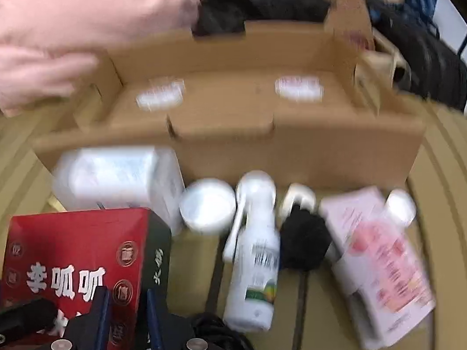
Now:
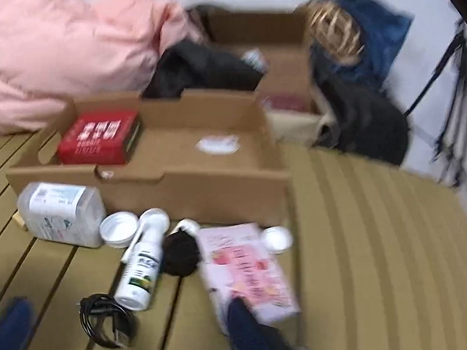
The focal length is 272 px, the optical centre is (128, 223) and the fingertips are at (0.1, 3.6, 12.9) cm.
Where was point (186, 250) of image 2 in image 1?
[320, 239]
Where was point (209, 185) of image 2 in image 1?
[331, 138]
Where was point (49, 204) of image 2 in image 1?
[104, 183]
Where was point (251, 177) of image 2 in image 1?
[381, 127]
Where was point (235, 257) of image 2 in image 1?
[372, 239]
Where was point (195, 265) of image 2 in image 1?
[324, 255]
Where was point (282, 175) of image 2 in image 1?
[415, 123]
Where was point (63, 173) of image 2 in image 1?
[117, 137]
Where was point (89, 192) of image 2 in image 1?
[164, 159]
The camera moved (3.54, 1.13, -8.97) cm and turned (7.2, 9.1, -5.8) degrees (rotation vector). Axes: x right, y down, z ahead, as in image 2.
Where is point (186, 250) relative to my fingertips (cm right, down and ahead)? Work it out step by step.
Same point in image 1: (320, 239)
Lens distortion: too large to triangulate
Estimated depth ≈ 23.8 cm
Right of the camera = (x - centre x) · depth / focal length = (186 - 128) · 23.8 / 272 = 5.1 cm
Down from the camera = (y - centre y) · depth / focal length = (250 - 223) · 23.8 / 272 = 2.4 cm
Offset = (right, down, depth) - fingertips = (5.1, 2.4, 23.8) - (0.1, 3.6, 12.9) = (5.0, -1.2, 10.9) cm
Between the fingers? no
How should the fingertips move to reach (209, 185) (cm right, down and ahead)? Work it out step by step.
Same point in image 1: (331, 138)
Lens distortion: too large to triangulate
Estimated depth ≈ 24.9 cm
Right of the camera ≈ 7.8 cm
Down from the camera ≈ -3.7 cm
Offset = (right, down, depth) - fingertips = (7.8, -3.7, 24.9) - (0.1, 3.6, 12.9) = (7.7, -7.3, 12.0) cm
Between the fingers? no
